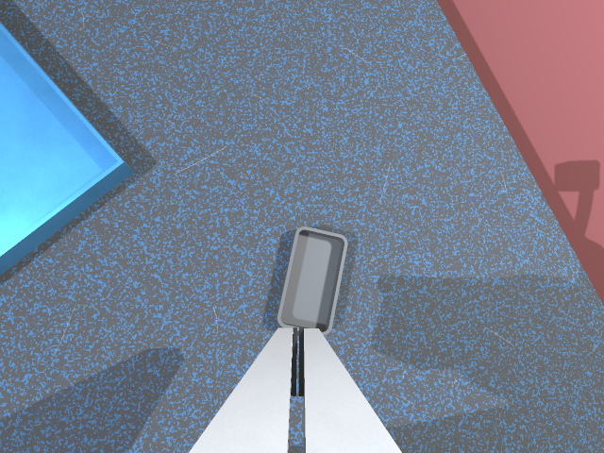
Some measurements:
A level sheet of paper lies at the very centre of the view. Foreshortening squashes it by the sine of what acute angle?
about 79 deg
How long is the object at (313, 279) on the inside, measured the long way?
about 2.4 inches
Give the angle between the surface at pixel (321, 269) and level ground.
about 0 deg
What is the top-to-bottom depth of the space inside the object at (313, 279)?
about 0.4 inches
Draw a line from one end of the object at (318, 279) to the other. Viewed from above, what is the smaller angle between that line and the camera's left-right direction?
about 78 deg
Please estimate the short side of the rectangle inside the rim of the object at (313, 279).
about 1.2 inches
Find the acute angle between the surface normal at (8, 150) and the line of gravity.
about 0 deg
